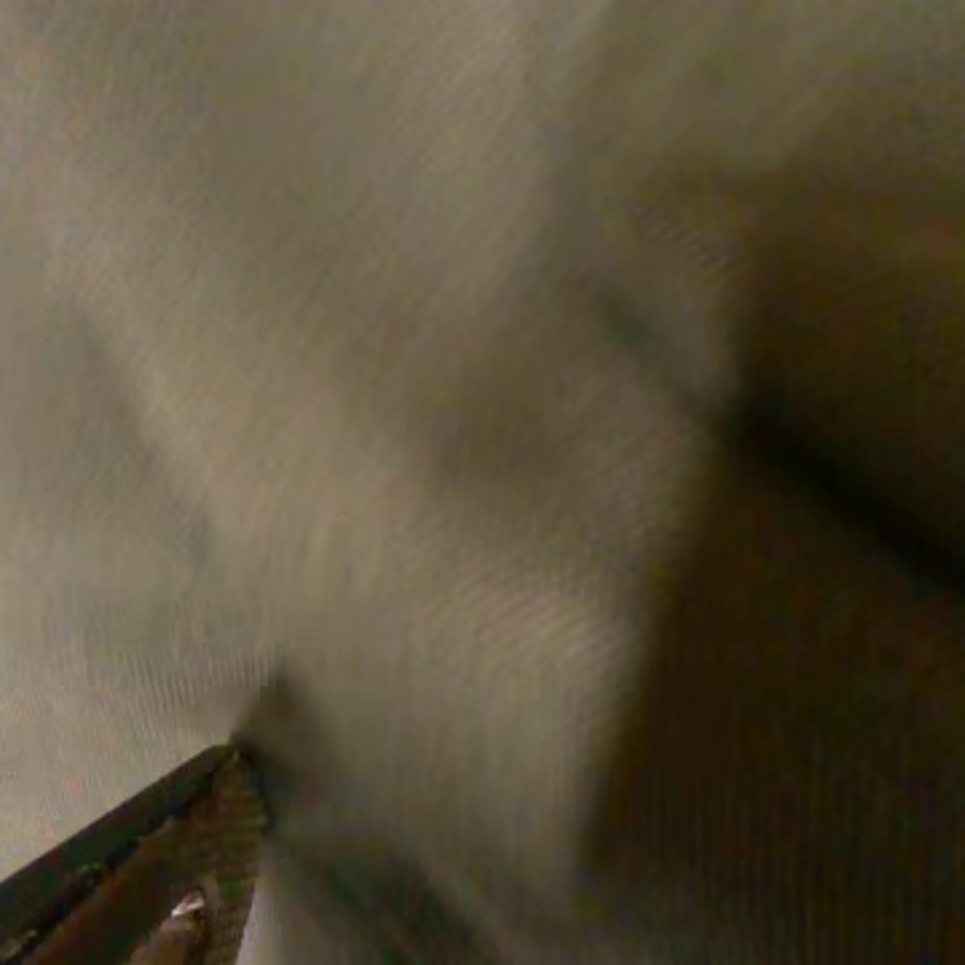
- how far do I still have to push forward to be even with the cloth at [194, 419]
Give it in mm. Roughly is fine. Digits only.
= 19
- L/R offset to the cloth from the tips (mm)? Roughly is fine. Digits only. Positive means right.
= -40
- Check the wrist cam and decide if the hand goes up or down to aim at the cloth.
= up
